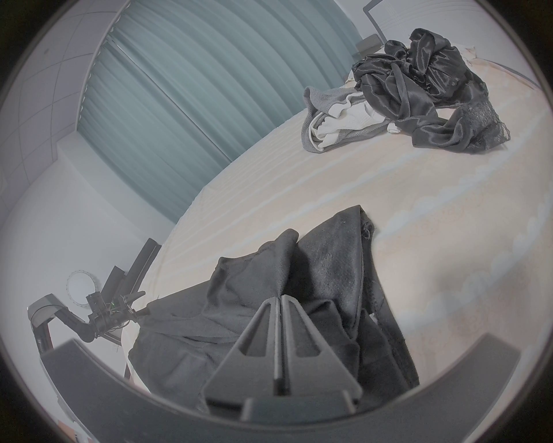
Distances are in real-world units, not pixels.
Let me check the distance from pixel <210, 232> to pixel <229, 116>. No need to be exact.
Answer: The straight-line distance between pixel <210, 232> and pixel <229, 116> is 133 centimetres.
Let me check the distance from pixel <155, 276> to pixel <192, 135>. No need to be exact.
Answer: The straight-line distance between pixel <155, 276> and pixel <192, 135> is 137 centimetres.
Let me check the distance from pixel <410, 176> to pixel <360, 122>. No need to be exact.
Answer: The straight-line distance between pixel <410, 176> and pixel <360, 122> is 13 centimetres.
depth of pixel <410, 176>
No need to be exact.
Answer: The distance between the lens and pixel <410, 176> is 12 centimetres.
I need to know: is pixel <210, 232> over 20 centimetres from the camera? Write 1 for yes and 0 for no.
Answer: 1
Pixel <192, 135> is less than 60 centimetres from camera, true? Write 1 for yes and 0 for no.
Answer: 0
